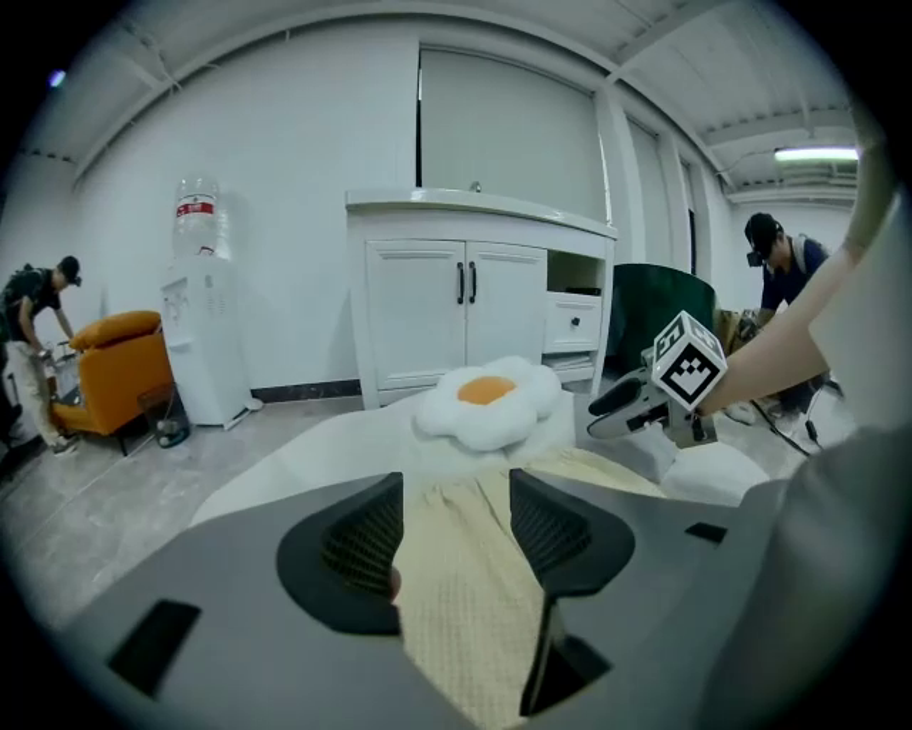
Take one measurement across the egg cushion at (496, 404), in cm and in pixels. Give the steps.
True size ≈ 30.2 cm
Opposite edges: (417, 423), (560, 389)
Size in the image = √((560 − 417)² + (423 − 389)²) = 147 px
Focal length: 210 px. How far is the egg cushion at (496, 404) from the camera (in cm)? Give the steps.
Depth = focal length × true size ÷ size in the image = 210 × 30.2 ÷ 147 = 43.1 cm
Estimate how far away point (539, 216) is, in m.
0.586
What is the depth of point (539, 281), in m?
0.673
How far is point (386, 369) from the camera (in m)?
0.642
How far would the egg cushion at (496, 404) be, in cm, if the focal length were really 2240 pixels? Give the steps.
Depth = focal length × true size ÷ size in the image = 2240 × 30.2 ÷ 147 = 460.2 cm
